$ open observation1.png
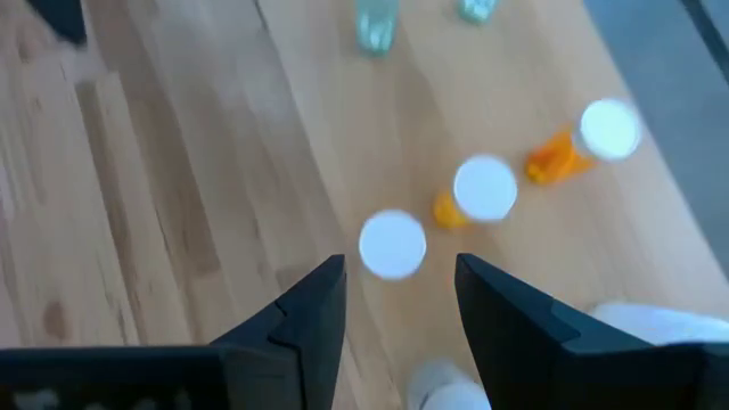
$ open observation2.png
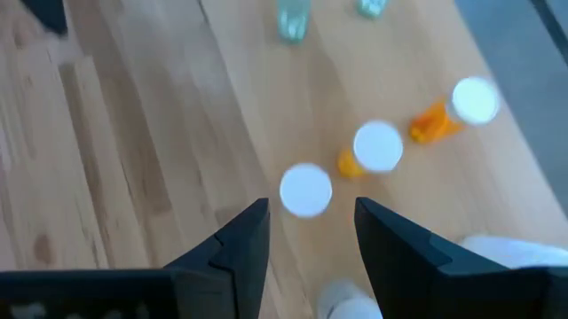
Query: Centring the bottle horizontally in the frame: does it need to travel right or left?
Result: left
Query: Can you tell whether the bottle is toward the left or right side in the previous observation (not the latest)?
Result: right
